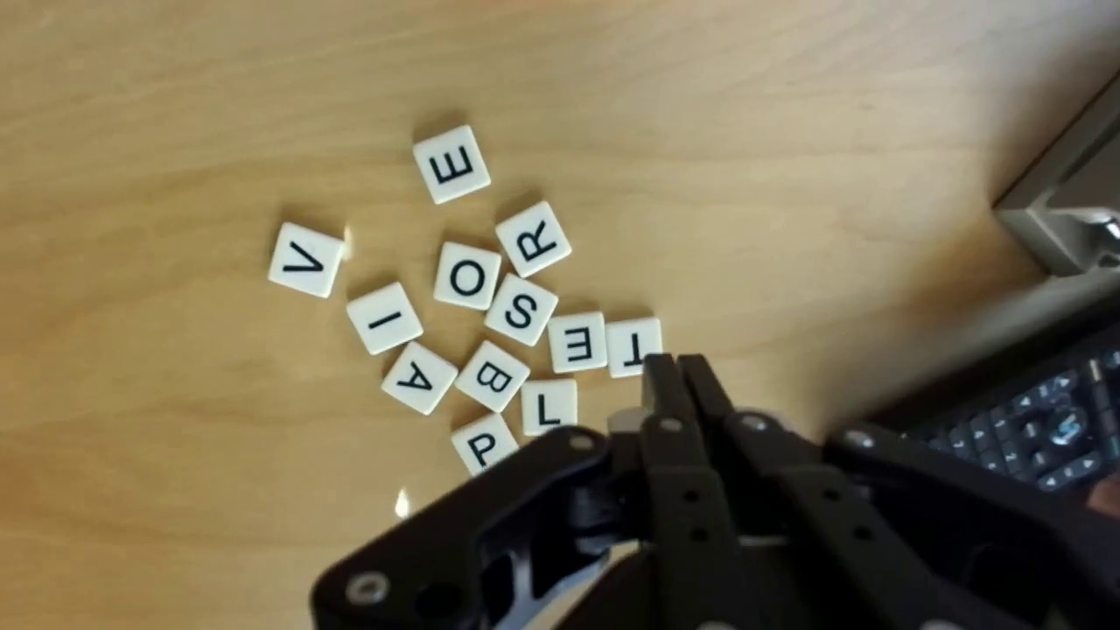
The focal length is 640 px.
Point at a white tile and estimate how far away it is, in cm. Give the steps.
Pixel: (530, 234)
Endpoints: (506, 254), (560, 225)
Apparent size = √((560 - 506)² + (254 - 225)²) = 61 px
True size ≈ 1.9 cm
Depth = focal length × true size / apparent size = 640 × 1.9 / 61 = 19.9 cm
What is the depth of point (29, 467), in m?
0.206
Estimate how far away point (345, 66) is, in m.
0.187
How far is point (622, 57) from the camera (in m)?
0.195
